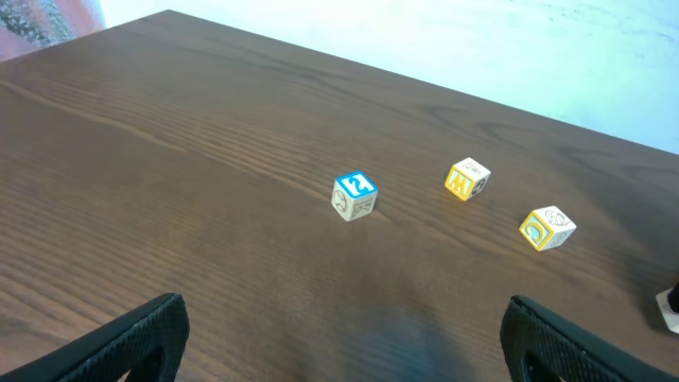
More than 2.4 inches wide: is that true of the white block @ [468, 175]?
no
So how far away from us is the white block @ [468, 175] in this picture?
352 millimeters
